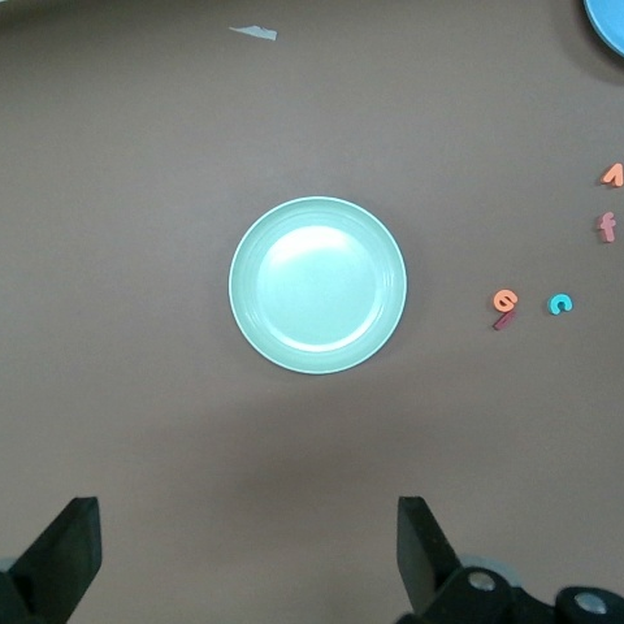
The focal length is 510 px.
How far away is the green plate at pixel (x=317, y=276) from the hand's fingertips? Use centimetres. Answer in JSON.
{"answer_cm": 43.5}
